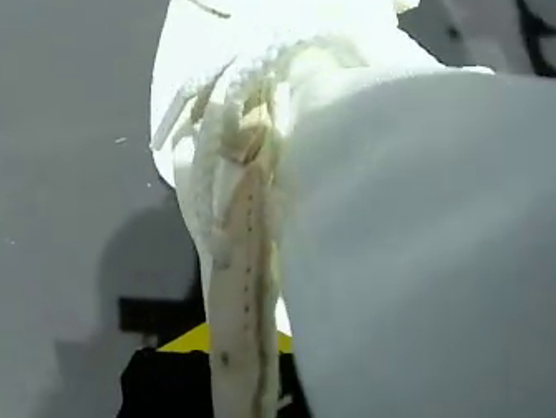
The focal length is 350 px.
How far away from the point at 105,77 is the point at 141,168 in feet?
0.180

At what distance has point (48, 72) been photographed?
0.153 meters

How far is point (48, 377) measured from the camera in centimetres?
14.3

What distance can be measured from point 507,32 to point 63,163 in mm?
297

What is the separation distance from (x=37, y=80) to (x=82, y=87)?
0.105 feet

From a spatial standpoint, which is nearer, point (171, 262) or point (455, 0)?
point (171, 262)

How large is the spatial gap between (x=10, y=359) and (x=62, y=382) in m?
0.035

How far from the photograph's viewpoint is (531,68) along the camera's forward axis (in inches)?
7.54

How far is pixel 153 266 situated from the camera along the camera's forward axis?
155mm

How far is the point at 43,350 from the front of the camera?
0.144 m

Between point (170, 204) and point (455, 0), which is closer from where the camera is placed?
point (170, 204)

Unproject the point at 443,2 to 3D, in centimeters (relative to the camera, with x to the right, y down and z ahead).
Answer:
(11.4, -13.4, 18.5)

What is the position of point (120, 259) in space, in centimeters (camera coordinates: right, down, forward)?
(-7.4, 2.5, 15.3)

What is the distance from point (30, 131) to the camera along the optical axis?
0.493 ft

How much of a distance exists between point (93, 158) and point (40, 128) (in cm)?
3.9

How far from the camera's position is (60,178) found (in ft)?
0.497

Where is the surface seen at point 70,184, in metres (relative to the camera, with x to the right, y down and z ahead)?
(-0.102, -0.011, 0.152)

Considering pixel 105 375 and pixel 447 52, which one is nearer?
pixel 105 375

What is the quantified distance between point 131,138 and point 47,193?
53 millimetres

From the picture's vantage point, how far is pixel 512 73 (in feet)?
0.616

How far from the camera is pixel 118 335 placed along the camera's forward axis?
150 millimetres
